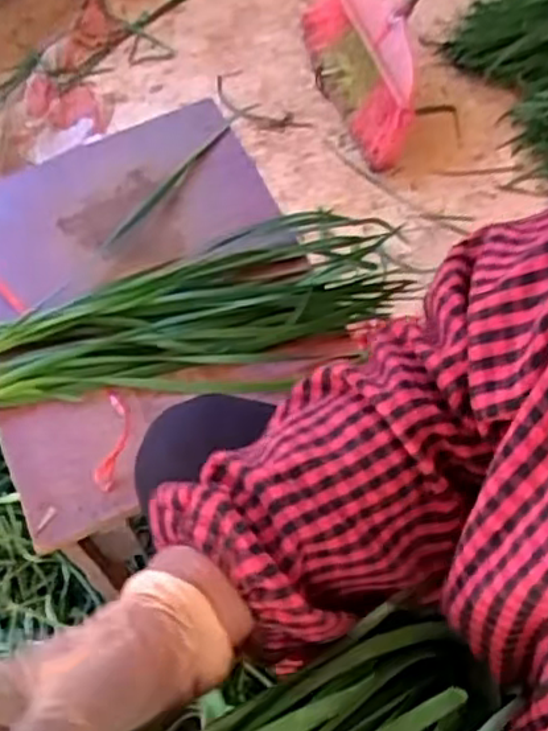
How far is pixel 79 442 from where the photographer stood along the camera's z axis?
0.698 meters

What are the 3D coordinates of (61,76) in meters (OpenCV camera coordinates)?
(-0.356, -0.476, 1.458)

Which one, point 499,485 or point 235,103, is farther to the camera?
point 235,103

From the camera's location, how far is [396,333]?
39.7 cm

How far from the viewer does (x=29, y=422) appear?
0.709 metres

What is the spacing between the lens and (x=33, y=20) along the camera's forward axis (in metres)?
1.582

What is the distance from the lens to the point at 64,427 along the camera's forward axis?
0.706 meters

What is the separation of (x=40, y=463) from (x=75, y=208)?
293 mm

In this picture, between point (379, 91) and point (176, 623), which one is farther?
point (379, 91)

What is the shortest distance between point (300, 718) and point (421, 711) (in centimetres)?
5.2

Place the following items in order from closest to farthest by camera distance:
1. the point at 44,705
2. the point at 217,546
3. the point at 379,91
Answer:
1. the point at 44,705
2. the point at 217,546
3. the point at 379,91

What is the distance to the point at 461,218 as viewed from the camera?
3.833ft

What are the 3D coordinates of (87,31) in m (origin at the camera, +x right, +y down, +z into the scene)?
(-0.324, -0.572, 1.525)

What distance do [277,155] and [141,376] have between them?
68.7cm

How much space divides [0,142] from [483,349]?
1.219m

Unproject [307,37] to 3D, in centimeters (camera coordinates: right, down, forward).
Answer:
(5.5, -52.1, 140.7)

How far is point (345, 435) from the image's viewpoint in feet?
1.193

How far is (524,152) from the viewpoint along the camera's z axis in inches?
47.72

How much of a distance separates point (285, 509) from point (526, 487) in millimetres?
97

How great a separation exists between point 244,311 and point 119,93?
84.8cm

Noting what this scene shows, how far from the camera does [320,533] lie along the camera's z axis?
0.336 meters

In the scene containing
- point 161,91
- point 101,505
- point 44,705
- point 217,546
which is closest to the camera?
point 44,705

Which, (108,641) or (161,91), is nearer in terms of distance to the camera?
(108,641)
